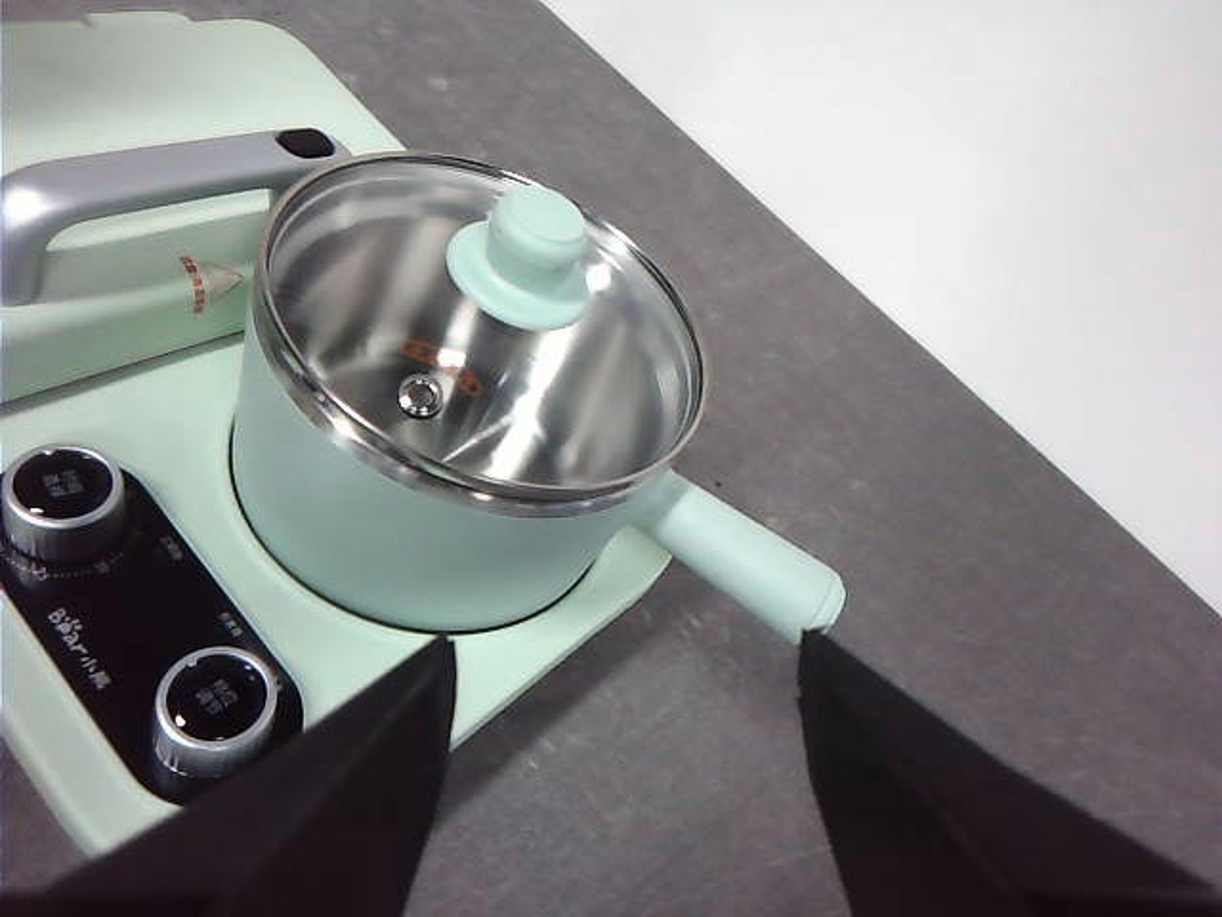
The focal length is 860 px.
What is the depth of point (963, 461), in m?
0.64
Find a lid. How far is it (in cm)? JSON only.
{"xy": [583, 383], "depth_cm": 32.3}
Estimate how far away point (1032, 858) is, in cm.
7.0
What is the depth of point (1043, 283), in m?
0.65
